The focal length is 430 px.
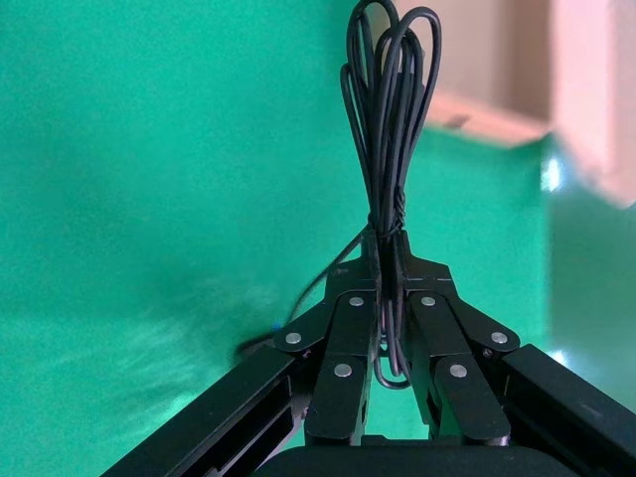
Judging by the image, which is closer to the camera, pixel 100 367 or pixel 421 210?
pixel 100 367

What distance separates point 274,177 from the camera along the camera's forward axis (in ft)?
1.189

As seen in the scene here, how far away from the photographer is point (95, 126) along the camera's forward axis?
32.2cm

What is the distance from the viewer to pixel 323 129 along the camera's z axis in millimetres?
379

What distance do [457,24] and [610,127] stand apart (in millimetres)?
243

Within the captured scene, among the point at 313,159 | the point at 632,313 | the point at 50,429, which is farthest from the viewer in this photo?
the point at 632,313

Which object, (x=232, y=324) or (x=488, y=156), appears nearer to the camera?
(x=232, y=324)

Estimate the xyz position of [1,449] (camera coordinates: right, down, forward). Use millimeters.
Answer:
(-201, 135, 293)

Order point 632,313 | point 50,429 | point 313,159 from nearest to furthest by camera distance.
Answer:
1. point 50,429
2. point 313,159
3. point 632,313

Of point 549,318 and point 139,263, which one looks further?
point 549,318

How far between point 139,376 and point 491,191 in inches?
14.12

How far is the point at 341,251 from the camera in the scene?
0.368 meters

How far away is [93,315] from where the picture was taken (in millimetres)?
314

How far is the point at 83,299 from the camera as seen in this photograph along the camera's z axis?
31.3cm

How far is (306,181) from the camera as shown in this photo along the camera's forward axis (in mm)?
371

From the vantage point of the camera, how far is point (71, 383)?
307 millimetres

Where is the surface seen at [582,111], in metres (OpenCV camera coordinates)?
(0.312, -0.150, 0.482)

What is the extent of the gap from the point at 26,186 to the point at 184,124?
0.366ft

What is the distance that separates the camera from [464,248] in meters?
0.419

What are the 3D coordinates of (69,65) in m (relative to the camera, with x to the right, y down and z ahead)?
(-0.173, -0.121, 0.320)

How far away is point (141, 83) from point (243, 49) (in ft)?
0.278

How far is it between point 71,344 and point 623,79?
647mm
